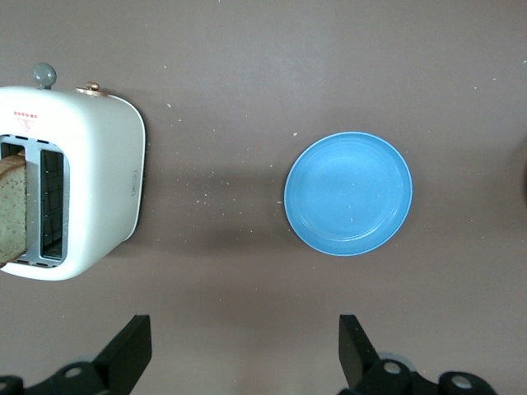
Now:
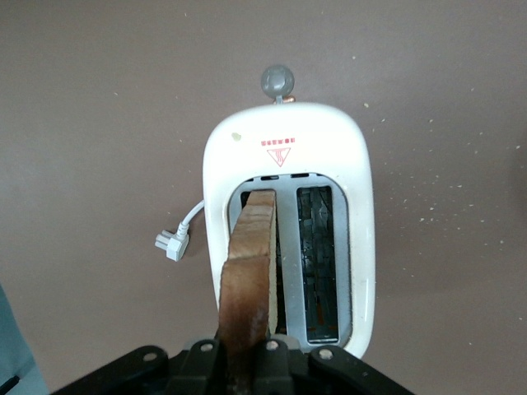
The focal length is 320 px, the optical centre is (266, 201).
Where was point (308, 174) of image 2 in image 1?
[48, 142]
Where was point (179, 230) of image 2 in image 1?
hidden
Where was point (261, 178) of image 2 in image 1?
[15, 136]
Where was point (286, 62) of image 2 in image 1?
[113, 54]
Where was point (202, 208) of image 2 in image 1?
hidden
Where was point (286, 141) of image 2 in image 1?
[31, 116]
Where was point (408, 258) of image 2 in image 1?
[184, 228]
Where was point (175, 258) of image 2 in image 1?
out of view
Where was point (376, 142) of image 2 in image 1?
[173, 135]
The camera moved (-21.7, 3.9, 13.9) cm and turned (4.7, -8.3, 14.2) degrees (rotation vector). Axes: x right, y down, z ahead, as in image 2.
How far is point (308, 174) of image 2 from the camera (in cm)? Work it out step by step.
In image 1: (48, 142)
Lens distortion: small
Without the rotation = (48, 142) rotated by (-4.7, 8.3, -14.2) degrees = (107, 217)
Shift in x = 107 − 308 = -201 px
Pixels from centre = 107 − 266 = -159 px
Depth = (focal length × move right − pixels from centre × move ahead) ÷ shift = (320 × (-21.7) − (-159) × 13.9) ÷ (-201) = (-6944 − (-2210.1)) ÷ (-201) = -4733.9 ÷ (-201) = 23.6 cm
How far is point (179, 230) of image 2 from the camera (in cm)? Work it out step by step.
In image 1: hidden, so can't triangulate
Estimated depth ≈ 39.4 cm
